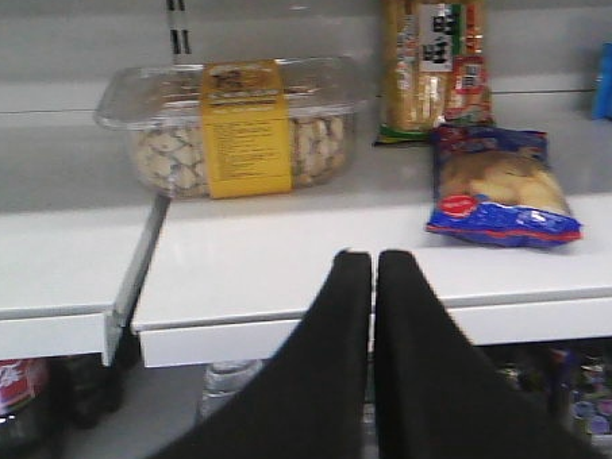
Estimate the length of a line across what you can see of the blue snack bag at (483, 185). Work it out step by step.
Actual span ~ 10.4 cm
Edge pixels: (437, 182), (561, 191)
Span in the image = sqrt((561 - 437)**2 + (191 - 182)**2) = 124 px
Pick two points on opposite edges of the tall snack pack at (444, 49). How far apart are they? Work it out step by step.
Actual span ~ 10.8 cm
Edge pixels: (383, 49), (484, 50)
Span in the image = sqrt((484 - 383)**2 + (50 - 49)**2) = 101 px
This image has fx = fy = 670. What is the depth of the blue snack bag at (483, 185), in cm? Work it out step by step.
Distance from the camera = focal length * actual span / span in the image = 670 * 10.4 / 124 = 56.2 cm
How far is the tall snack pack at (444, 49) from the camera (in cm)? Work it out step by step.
Distance from the camera = focal length * actual span / span in the image = 670 * 10.8 / 101 = 71.6 cm
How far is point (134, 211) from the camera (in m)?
0.593
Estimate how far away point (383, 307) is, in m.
0.097
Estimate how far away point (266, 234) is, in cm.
55.3
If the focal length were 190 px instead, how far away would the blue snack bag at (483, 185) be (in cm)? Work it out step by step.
Distance from the camera = focal length * actual span / span in the image = 190 * 10.4 / 124 = 15.9 cm
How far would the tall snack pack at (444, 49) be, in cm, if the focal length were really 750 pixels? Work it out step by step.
Distance from the camera = focal length * actual span / span in the image = 750 * 10.8 / 101 = 80.2 cm
